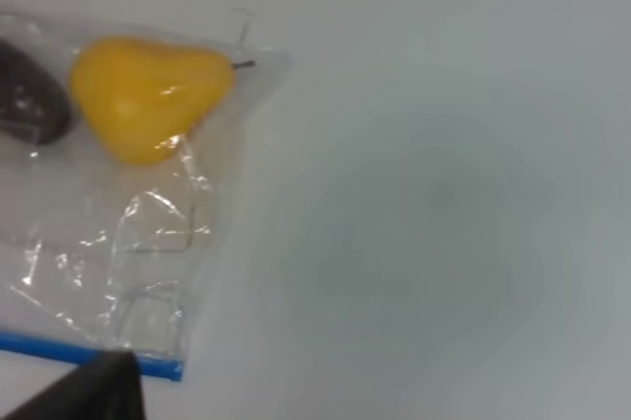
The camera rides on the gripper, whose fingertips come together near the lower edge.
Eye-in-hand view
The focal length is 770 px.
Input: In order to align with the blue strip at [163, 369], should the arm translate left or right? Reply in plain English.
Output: Relative to the end effector, the blue strip at [163, 369] falls on the left.
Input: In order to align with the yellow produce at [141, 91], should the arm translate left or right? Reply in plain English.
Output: Relative to the end effector, the yellow produce at [141, 91] falls on the left.
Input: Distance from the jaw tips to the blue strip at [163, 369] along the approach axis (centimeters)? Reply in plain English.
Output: Along the gripper's pointing direction, the blue strip at [163, 369] lies ahead of the fingertips by 24.8 cm.
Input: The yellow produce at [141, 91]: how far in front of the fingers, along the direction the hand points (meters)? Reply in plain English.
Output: The axial distance from the jaws to the yellow produce at [141, 91] is 0.359 m.
